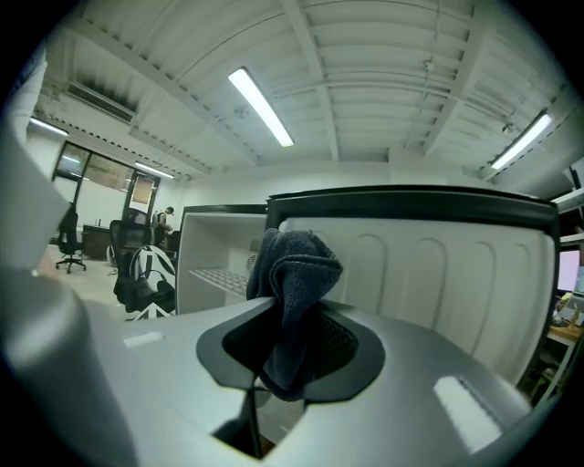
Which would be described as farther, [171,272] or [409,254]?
[171,272]

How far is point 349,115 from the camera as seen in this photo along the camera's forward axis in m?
1.45

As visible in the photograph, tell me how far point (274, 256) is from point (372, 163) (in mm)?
2643

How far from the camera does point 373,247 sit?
129 mm

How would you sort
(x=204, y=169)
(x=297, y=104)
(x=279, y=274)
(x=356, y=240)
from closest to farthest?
(x=279, y=274)
(x=356, y=240)
(x=297, y=104)
(x=204, y=169)

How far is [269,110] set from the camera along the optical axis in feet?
3.96

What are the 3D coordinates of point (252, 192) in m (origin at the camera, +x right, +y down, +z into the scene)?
(-0.887, -0.829, 2.868)

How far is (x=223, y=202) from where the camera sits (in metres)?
3.12

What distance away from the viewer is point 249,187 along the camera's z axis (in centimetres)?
293.6

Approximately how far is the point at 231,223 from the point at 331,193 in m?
0.39

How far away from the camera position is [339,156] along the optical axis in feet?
7.48

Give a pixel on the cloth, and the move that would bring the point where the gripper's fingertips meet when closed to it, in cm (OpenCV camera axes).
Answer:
(290, 275), offset (0.5, -2.2, -1.3)

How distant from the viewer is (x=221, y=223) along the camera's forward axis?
0.52 m

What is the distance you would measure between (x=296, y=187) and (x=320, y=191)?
2.46m

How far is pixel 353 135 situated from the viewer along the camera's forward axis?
70.60 inches

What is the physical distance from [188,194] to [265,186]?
318.4 centimetres

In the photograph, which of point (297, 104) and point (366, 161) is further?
point (366, 161)

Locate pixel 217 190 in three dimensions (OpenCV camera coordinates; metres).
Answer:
(-1.993, -1.080, 3.297)
